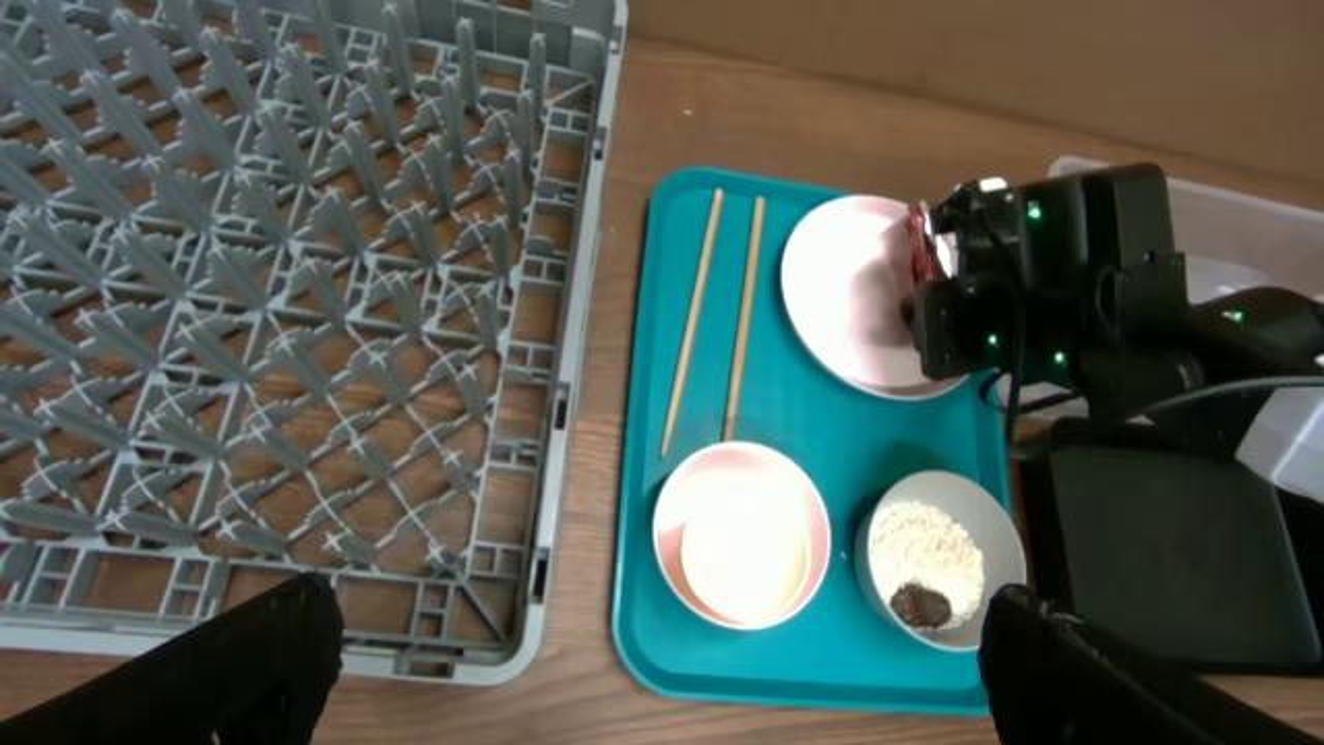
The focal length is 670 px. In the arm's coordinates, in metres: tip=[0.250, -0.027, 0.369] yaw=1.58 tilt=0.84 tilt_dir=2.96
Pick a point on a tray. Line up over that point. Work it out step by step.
Tray: at (644, 619)
Spot straight below the gripper: (548, 624)
Error right in the image ≈ 0.069 m
Error up in the image ≈ 0.004 m
Image right, in the arm's axes = (cos(yaw), sin(yaw)) = (cos(1.58), sin(1.58)) = (-0.009, 1.000)
Image up, in the arm's axes = (-sin(yaw), cos(yaw)) = (-1.000, -0.009)
Move = error right · image right + error up · image up = 0.069 · (-0.009, 1.000) + 0.004 · (-1.000, -0.009) = (-0.005, 0.069) m
Goal = tip + move = (0.250, -0.027) + (-0.005, 0.069) = (0.245, 0.042) m
Length of the move = √((-0.005)² + 0.069²) = 0.069 m
Lined up already (within 0.02 m)? 0.069 ≥ 0.02, so no
